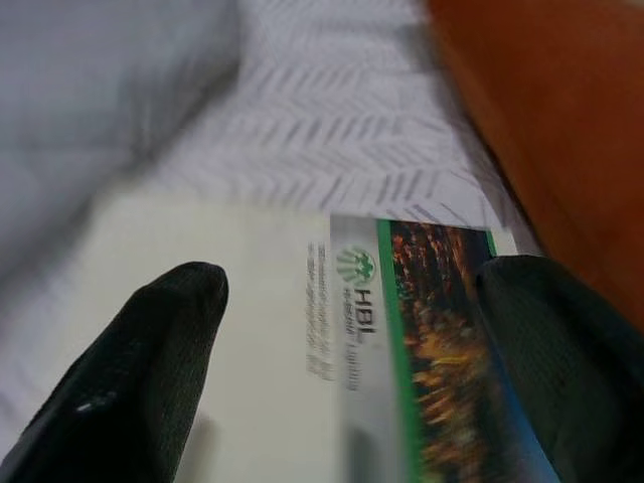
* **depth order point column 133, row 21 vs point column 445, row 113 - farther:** point column 445, row 113
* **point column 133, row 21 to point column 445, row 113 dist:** 26.3 cm
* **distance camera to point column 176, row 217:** 23.3 cm
